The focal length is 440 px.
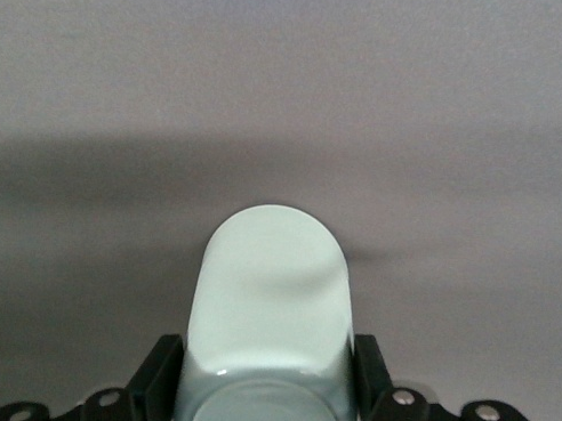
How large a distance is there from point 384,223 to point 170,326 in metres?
0.111

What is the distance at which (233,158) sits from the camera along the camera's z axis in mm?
180

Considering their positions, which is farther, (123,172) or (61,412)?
(61,412)

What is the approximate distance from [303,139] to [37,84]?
0.342ft

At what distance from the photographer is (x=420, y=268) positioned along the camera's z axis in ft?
0.654

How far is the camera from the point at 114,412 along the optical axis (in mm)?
109

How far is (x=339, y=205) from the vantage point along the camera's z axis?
18.8 centimetres

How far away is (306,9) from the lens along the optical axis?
15.8 centimetres

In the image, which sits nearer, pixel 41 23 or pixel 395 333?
pixel 41 23

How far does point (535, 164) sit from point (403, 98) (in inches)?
2.51

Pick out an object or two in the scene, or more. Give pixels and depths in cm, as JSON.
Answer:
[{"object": "pale green cup", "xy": [267, 330], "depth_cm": 13.2}]

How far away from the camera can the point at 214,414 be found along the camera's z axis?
126 millimetres

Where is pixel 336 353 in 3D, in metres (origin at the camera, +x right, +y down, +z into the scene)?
(0.017, 0.043, 0.132)

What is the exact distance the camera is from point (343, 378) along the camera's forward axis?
0.130 metres

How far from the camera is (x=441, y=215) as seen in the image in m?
0.189

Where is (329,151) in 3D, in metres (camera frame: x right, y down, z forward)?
(0.020, -0.024, 0.179)

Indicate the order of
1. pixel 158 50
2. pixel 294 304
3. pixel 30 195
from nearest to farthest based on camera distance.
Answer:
1. pixel 294 304
2. pixel 158 50
3. pixel 30 195

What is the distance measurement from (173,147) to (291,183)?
0.050 meters
